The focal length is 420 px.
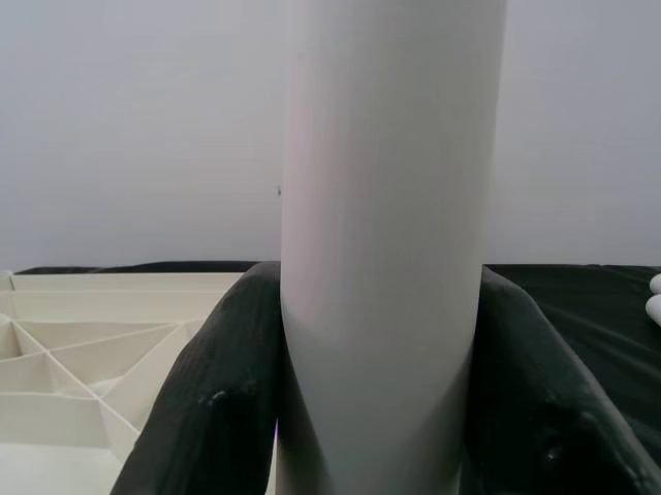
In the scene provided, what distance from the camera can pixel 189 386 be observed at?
0.057m

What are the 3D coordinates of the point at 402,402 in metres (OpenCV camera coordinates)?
(0.011, 0.024, 0.063)

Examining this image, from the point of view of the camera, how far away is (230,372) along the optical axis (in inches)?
2.21

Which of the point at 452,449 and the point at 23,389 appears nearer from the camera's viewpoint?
the point at 452,449

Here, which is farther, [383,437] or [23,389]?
[23,389]

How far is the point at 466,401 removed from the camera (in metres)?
0.070

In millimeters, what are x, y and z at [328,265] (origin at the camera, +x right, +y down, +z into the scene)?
(0, 3, 61)

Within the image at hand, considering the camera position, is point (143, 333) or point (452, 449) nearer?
point (452, 449)

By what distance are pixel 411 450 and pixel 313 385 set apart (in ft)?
0.060

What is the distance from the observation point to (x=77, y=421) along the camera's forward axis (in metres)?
0.240

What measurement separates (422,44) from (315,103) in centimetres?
1.6

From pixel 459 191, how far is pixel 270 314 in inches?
1.34

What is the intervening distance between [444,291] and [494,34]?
3.8 centimetres

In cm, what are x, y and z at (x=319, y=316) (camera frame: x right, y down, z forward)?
(-0.2, 1.1, 6.3)

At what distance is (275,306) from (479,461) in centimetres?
4.1

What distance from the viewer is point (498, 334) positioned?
63 mm

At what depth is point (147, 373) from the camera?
26.8 cm

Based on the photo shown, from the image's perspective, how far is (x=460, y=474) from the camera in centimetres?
7.4

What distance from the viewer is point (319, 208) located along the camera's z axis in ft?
0.201

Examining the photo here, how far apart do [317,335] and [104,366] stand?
0.297 meters

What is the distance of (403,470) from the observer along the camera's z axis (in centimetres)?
6.6
